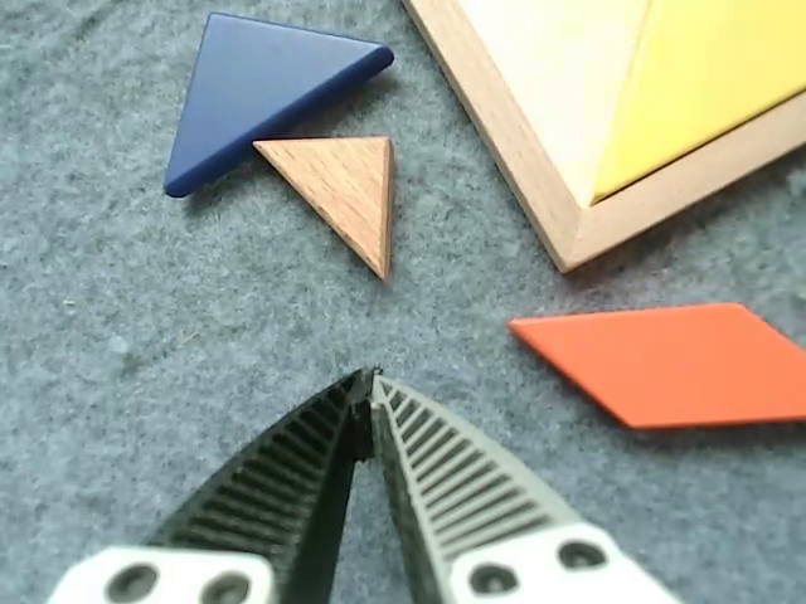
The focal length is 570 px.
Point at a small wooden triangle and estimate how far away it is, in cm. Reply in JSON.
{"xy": [343, 191], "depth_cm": 13.3}
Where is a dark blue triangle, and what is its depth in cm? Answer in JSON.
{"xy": [258, 86], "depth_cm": 13.8}
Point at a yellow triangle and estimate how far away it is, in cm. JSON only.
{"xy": [693, 76], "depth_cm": 12.5}
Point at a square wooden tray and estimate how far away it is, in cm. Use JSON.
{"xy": [519, 154], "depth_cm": 13.0}
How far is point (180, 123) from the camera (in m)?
0.141
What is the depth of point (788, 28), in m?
0.123
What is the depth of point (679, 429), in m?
0.127
